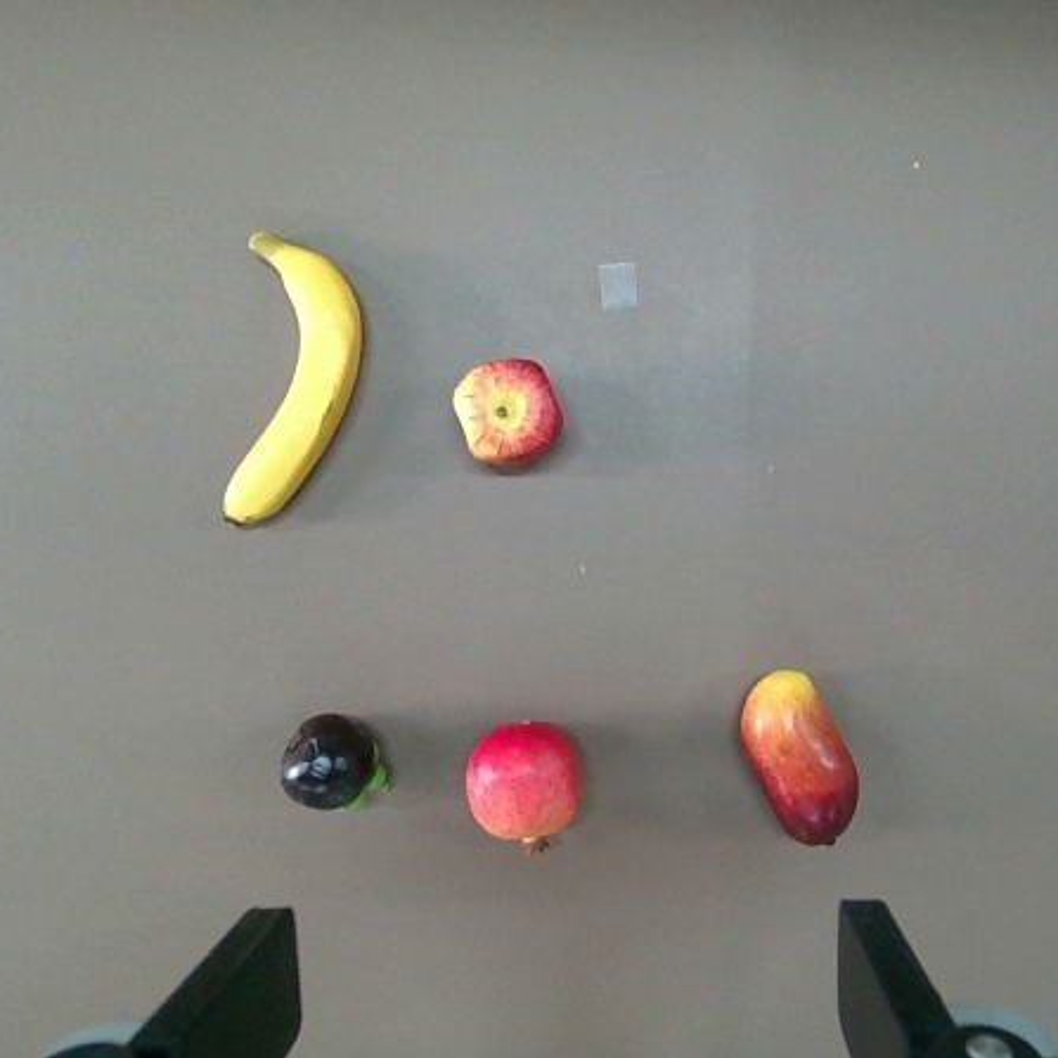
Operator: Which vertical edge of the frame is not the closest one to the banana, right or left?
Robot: right
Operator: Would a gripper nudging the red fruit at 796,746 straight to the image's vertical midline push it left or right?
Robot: left
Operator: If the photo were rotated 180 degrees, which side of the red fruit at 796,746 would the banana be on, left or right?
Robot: right
